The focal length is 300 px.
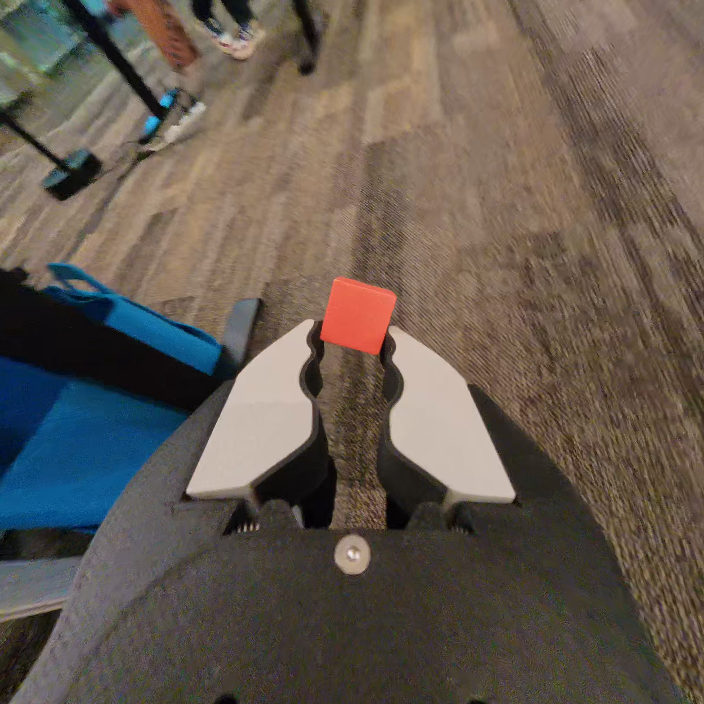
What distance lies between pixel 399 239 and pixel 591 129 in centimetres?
48.2

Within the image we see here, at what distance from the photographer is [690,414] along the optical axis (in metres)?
0.397

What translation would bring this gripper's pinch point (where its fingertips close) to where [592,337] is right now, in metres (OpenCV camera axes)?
(0.390, -0.013, 0.335)

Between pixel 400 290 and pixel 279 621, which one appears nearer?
pixel 279 621

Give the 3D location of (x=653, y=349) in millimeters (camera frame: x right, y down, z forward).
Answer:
(453, -3, 444)

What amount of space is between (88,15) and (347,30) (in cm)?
125.6

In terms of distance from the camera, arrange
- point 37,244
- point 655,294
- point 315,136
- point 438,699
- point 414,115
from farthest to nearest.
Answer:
1. point 37,244
2. point 315,136
3. point 414,115
4. point 655,294
5. point 438,699

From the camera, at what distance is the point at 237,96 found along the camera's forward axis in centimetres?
154.8

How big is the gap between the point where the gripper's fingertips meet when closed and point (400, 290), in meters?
0.530

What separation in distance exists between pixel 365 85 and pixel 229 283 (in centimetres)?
94.2

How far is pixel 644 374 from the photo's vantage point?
435mm

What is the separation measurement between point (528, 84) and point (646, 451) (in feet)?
3.144

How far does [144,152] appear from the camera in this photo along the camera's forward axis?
1619 mm

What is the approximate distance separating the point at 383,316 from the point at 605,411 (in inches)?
19.18

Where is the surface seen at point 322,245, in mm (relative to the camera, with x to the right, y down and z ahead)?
(-82, -292, 806)

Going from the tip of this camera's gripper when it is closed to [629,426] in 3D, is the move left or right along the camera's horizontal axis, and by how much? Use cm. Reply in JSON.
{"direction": "right", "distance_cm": 38.8}

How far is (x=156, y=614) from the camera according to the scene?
0.043m

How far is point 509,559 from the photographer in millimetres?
49

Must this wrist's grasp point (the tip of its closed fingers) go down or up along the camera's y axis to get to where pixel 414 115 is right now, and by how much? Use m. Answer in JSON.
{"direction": "up", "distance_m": 0.733}

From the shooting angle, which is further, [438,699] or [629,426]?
[629,426]

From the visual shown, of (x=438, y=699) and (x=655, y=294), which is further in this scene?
(x=655, y=294)

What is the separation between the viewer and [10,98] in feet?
13.751

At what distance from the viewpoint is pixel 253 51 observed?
71.40 inches

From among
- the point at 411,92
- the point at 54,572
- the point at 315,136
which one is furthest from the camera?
the point at 315,136

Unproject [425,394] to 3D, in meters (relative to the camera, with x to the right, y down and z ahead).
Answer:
(0.022, 0.013, 0.089)

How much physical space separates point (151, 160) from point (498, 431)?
2121 millimetres

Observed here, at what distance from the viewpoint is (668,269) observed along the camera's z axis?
0.486m
